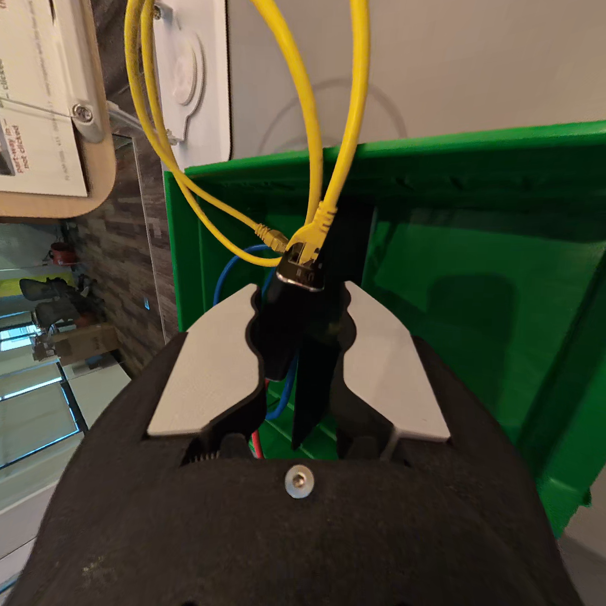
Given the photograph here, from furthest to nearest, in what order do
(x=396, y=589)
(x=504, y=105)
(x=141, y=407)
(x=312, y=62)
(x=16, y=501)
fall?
(x=16, y=501) > (x=312, y=62) > (x=504, y=105) > (x=141, y=407) > (x=396, y=589)

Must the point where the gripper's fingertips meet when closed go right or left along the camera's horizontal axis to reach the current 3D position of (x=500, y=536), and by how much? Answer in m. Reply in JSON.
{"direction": "right", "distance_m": 0.037}

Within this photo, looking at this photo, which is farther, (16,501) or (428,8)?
(16,501)

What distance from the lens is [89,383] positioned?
13.158 feet

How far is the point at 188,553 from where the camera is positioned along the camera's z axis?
1.59 inches

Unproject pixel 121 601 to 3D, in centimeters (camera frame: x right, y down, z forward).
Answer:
(-2.6, 4.3, 3.6)

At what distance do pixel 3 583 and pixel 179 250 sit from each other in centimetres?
340.1

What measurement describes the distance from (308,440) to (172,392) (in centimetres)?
17.4

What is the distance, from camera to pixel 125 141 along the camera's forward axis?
228.5cm

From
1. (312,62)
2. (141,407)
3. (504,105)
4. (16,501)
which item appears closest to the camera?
(141,407)

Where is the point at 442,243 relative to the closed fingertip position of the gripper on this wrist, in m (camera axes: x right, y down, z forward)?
(0.098, -0.033, 0.034)

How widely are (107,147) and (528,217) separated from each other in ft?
1.040

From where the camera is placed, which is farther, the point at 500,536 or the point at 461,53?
the point at 461,53

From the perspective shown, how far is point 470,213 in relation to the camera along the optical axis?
163 mm

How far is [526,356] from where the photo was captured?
0.160 m

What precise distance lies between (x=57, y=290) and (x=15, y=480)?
3576 millimetres

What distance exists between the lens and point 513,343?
0.163m

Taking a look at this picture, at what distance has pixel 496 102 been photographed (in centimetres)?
14.6

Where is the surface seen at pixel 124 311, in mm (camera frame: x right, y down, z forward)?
(-2581, 121, 3682)

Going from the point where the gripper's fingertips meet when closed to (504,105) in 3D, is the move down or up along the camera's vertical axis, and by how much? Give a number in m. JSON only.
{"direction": "up", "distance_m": 0.103}

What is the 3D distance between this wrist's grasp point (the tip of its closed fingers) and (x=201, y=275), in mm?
151

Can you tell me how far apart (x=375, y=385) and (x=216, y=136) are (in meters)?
0.347

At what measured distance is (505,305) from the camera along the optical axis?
0.162 meters

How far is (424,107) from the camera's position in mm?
168

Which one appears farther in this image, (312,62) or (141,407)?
(312,62)

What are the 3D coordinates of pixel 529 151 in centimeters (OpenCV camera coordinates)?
(6.6, -4.4, 7.4)

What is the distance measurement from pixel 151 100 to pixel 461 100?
19.5 centimetres
